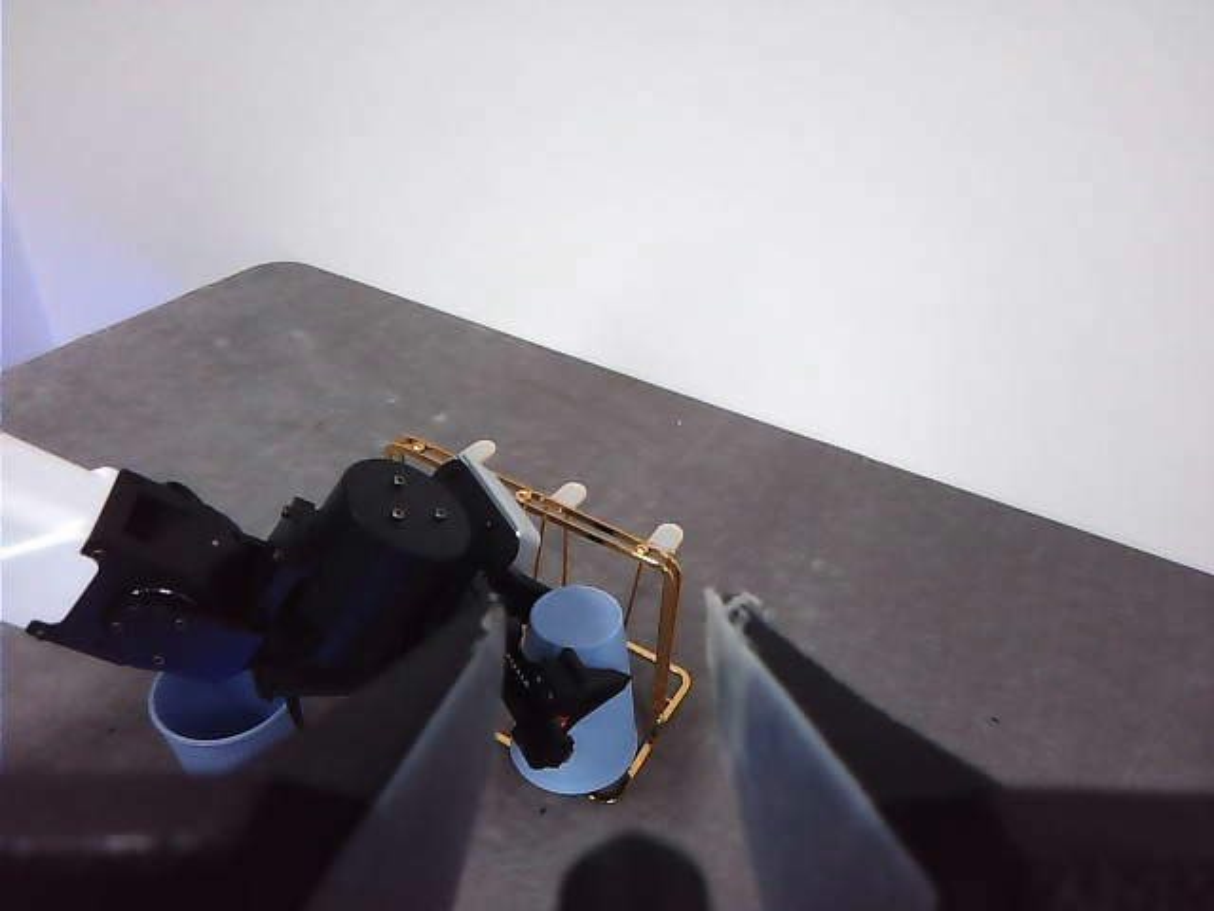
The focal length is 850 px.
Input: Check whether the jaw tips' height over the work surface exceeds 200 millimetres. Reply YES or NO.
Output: YES.
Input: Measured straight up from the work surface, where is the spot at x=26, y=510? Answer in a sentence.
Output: Measured up from the work surface, the spot at x=26, y=510 is at 307 millimetres.
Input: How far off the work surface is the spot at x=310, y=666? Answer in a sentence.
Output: Relative to the work surface, the height of the spot at x=310, y=666 is 226 millimetres.
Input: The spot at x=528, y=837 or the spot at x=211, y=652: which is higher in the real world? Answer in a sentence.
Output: Of the spot at x=528, y=837 and the spot at x=211, y=652, the spot at x=211, y=652 is higher.
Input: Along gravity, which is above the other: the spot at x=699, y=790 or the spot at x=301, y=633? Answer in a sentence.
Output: Of the spot at x=699, y=790 and the spot at x=301, y=633, the spot at x=301, y=633 is higher.
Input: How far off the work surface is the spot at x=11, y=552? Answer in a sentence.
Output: Relative to the work surface, the height of the spot at x=11, y=552 is 294 millimetres.
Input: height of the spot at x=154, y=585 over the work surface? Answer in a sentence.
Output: Measured up from the work surface, the spot at x=154, y=585 is at 271 millimetres.
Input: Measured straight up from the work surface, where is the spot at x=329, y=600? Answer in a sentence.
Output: Measured up from the work surface, the spot at x=329, y=600 is at 258 millimetres.
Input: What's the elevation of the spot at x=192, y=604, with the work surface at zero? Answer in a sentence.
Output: Relative to the work surface, the height of the spot at x=192, y=604 is 259 millimetres.
